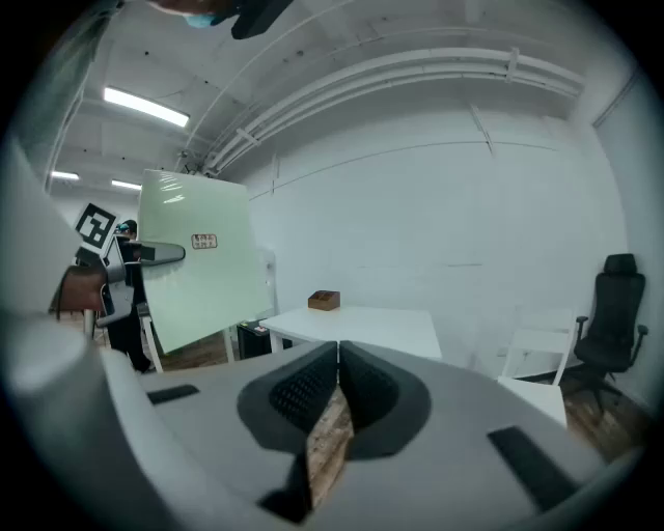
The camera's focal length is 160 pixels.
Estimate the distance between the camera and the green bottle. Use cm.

I can't see the green bottle here.

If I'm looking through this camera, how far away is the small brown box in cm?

Around 118 cm.

